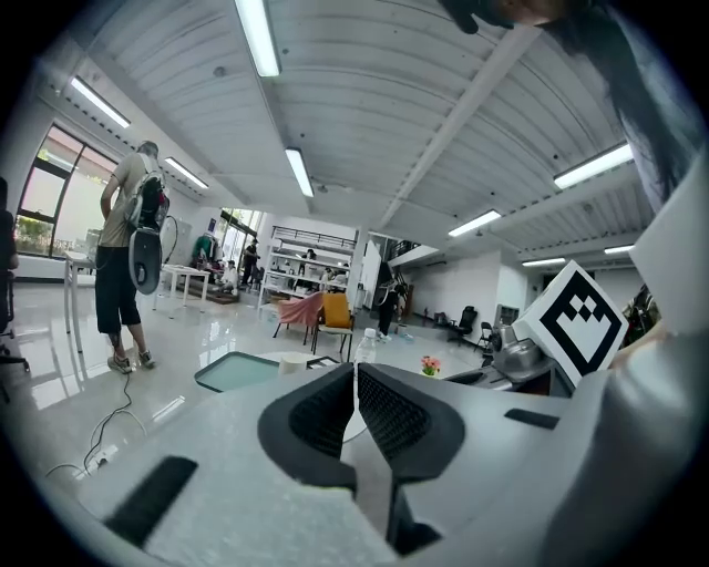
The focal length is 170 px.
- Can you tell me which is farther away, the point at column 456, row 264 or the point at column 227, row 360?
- the point at column 456, row 264
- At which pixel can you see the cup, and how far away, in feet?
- column 293, row 361, 1.4 feet
